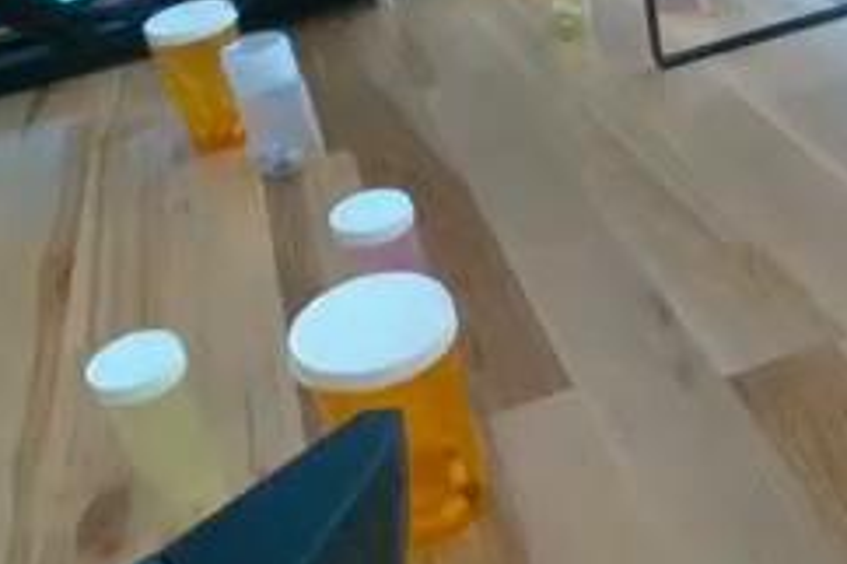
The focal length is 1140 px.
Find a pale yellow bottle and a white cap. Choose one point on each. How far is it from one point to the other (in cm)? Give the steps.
Pale yellow bottle: pixel (141, 366), depth ≈ 31.1 cm
White cap: pixel (372, 331), depth ≈ 29.6 cm
Offset across the image ≈ 6.7 cm
Depth offset = 31.1 - 29.6 = 1.5 cm
Distance = sqrt(offset across the image^2 + depth offset^2) = sqrt(6.7^2 + 1.5^2) = 6.9 cm
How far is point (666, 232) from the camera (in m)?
0.436
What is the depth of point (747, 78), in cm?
53.7
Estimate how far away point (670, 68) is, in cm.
56.4
